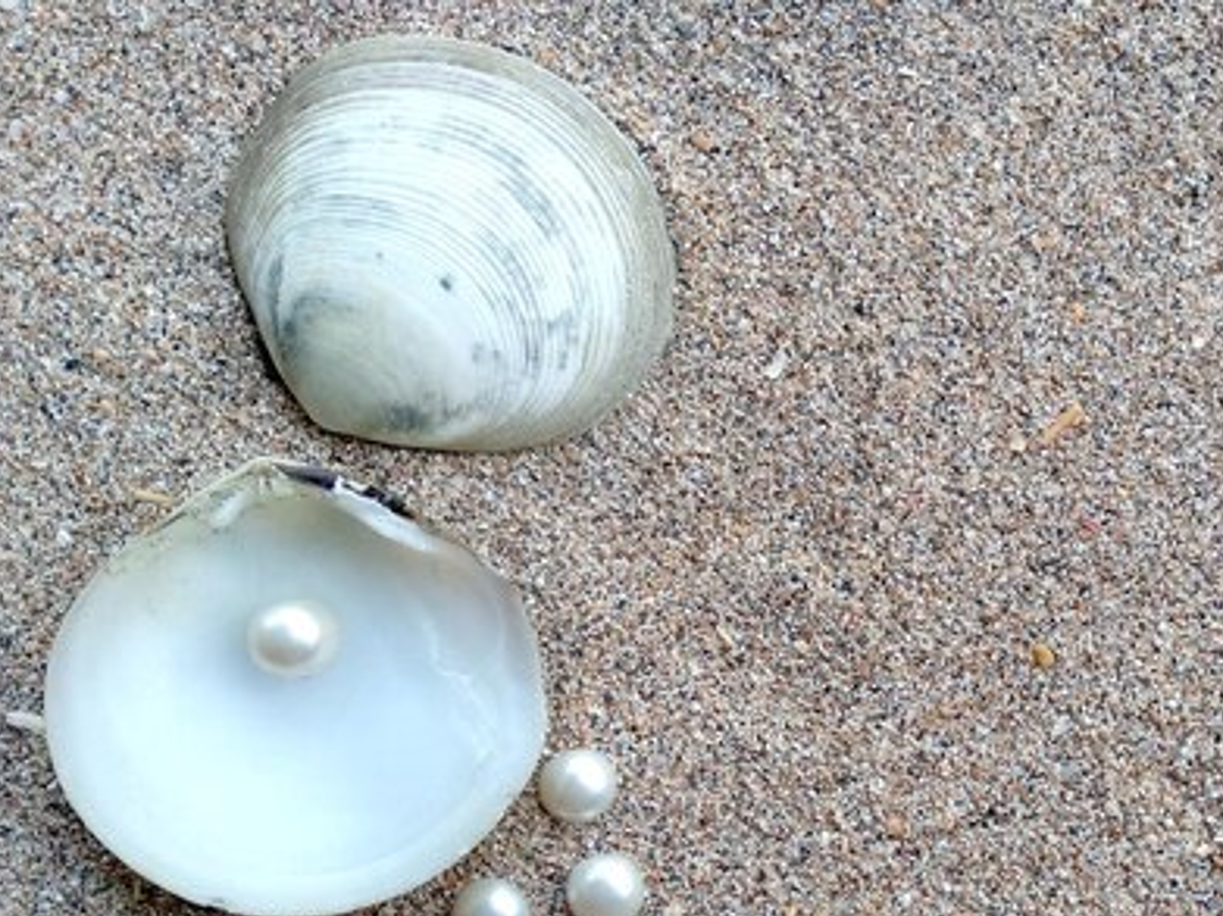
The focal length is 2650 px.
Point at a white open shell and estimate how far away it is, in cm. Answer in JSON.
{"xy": [292, 736], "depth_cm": 27.8}
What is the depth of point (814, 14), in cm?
29.1
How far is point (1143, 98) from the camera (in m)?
0.294
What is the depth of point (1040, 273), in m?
0.293
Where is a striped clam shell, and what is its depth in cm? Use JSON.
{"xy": [448, 248], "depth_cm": 27.5}
